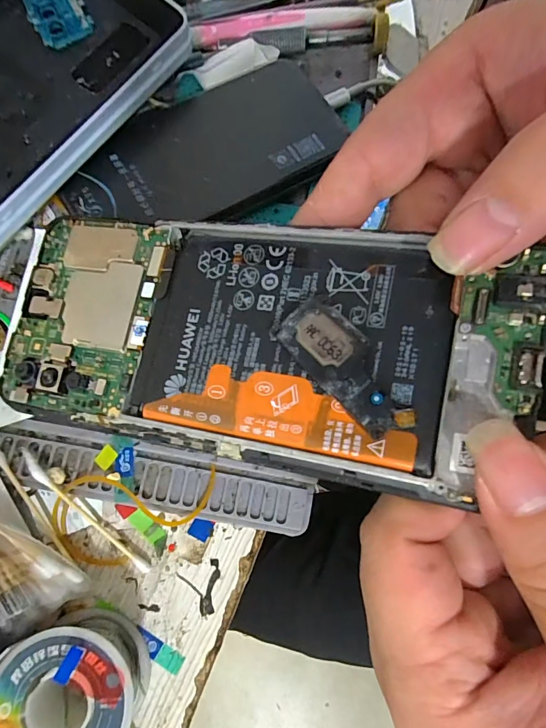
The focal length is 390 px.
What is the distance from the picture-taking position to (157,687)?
0.151 metres

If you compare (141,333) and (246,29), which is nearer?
(141,333)

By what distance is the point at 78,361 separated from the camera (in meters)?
0.128

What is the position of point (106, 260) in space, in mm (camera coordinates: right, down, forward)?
(-57, -34, 136)

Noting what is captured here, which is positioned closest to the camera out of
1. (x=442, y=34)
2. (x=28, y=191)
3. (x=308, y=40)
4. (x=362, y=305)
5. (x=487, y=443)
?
(x=487, y=443)

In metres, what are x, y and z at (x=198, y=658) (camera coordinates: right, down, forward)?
(-0.034, 0.135, 0.157)

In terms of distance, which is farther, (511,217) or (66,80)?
(66,80)

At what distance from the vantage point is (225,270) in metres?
0.125

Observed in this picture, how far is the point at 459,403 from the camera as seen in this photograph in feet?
0.344

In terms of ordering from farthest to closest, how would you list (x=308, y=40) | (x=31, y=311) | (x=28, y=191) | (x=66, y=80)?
1. (x=308, y=40)
2. (x=66, y=80)
3. (x=28, y=191)
4. (x=31, y=311)

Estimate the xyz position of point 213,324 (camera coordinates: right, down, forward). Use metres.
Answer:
(-0.018, -0.011, 0.120)

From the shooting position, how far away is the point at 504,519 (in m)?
0.086

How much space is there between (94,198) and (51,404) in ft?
0.428

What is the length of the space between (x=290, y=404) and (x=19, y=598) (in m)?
0.142

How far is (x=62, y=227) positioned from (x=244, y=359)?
0.089m

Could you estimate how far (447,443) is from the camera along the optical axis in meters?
0.102

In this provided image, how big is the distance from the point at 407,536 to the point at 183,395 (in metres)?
0.072

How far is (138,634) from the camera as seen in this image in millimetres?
157

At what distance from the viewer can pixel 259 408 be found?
0.109 m

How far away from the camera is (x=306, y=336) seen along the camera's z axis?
10.9cm

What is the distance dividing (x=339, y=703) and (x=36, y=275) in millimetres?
993

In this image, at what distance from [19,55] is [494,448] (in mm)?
284

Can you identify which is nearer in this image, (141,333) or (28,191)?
(141,333)
